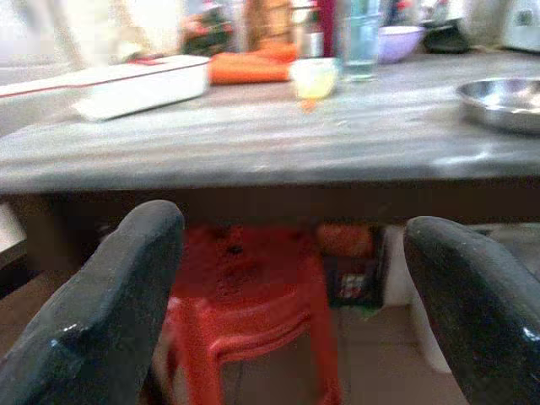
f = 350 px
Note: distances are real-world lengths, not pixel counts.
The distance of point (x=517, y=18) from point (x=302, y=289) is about 740 mm.
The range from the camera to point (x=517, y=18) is 734 mm.
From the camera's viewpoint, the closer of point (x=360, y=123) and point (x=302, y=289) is point (x=360, y=123).
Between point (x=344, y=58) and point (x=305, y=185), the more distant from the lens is point (x=344, y=58).
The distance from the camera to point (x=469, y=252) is 75 mm.
